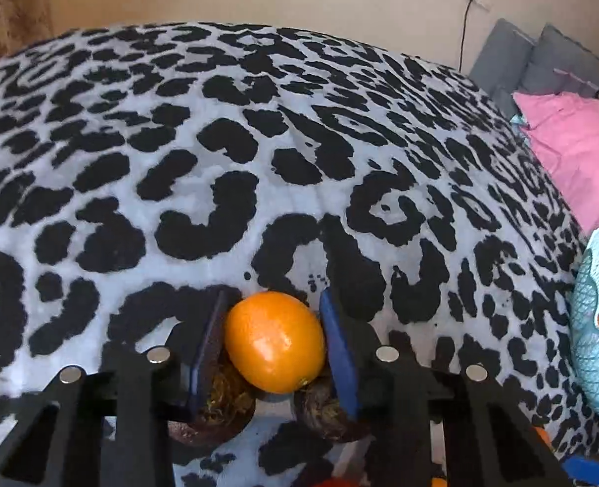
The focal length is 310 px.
Q: From the camera, how far is the leopard-print blanket located at 177,170 (centimeters)?
A: 15.3 centimetres.
Q: Measure the leopard-print blanket located at 177,170 to the spot at pixel 391,154, straight line. Report lengths in centimeters.
A: 15.2 centimetres.
Q: I'm checking: the orange located at 273,341 further than 14 centimetres from the camera?
A: No.
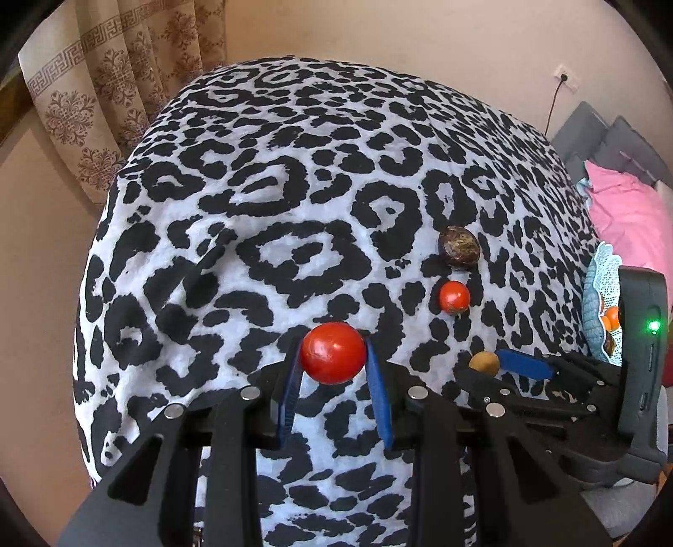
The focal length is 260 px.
Q: From the camera, how far is the red tomato located at 333,352 (centimeters)?
A: 10.5 centimetres.
Q: Measure the spot at pixel 472,243 to the red tomato located at 333,352, straight line. Report lengths in centimeters.
A: 17.1 centimetres.
Q: I'm checking: the spot at pixel 423,309 further than 9 centimetres from the camera?
A: Yes.
